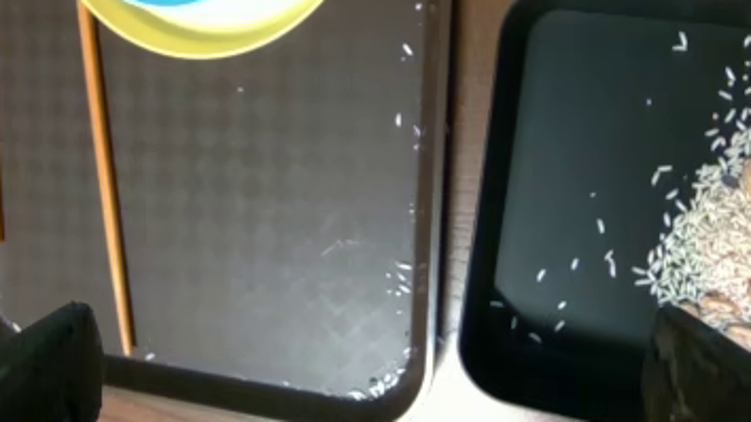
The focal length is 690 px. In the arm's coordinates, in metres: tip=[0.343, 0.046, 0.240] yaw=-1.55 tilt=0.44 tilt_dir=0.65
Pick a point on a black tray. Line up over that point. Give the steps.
Black tray: at (605, 98)
Where the gripper would land: (502, 147)
Offset right in the picture ~ 0.047 m
Offset up in the picture ~ 0.024 m
Picture right, in the arm's axes = (cos(yaw), sin(yaw)) = (cos(-1.55), sin(-1.55)) = (0.021, -1.000)
Picture up, in the arm's axes = (-sin(yaw), cos(yaw)) = (1.000, 0.021)
Move = offset right * picture right + offset up * picture up = 0.047 * (0.021, -1.000) + 0.024 * (1.000, 0.021) = (0.025, -0.046) m
New position = tip + move = (0.343, 0.046) + (0.025, -0.046) = (0.368, 0.000) m
Length of the move = sqrt(0.025**2 + (-0.046)**2) = 0.052 m
Already lined up (within 0.02 m)? 0.052 >= 0.02, so no
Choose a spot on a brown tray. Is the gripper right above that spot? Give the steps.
Brown tray: at (278, 183)
Where the gripper would land: (502, 147)
Offset right in the picture ~ -0.117 m
Offset up in the picture ~ -0.025 m
Picture right, in the arm's axes = (cos(yaw), sin(yaw)) = (cos(-1.55), sin(-1.55)) = (0.021, -1.000)
Picture up, in the arm's axes = (-sin(yaw), cos(yaw)) = (1.000, 0.021)
Move = offset right * picture right + offset up * picture up = -0.117 * (0.021, -1.000) + (-0.025) * (1.000, 0.021) = (-0.027, 0.116) m
New position = tip + move = (0.343, 0.046) + (-0.027, 0.116) = (0.316, 0.162) m
Length of the move = sqrt((-0.027)**2 + 0.116**2) = 0.119 m
Lined up (within 0.02 m)? 0.119 >= 0.02, so no
